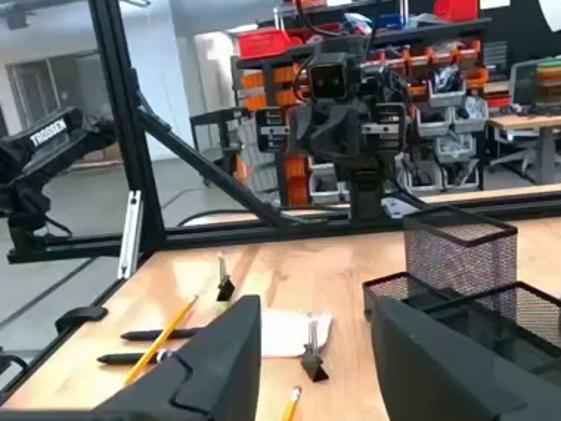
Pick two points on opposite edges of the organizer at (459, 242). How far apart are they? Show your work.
Real size: about 10.4 cm
Edges: (406, 251), (515, 251)
Apparent size = 515 - 406 = 109 px
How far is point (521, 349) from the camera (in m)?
0.41
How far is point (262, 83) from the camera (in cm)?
264.3
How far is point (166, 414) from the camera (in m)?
0.06
